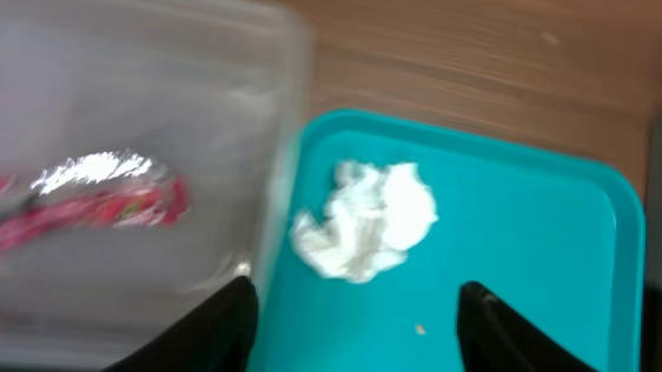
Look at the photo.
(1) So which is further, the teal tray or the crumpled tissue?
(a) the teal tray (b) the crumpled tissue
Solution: (a)
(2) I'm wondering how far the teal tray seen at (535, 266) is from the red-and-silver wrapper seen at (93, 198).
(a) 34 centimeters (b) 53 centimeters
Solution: (a)
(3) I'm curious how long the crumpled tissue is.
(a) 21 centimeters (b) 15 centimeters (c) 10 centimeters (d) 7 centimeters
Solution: (c)
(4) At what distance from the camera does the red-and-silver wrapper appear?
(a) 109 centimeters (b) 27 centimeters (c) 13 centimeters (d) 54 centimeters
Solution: (b)
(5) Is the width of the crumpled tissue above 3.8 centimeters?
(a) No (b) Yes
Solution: (b)
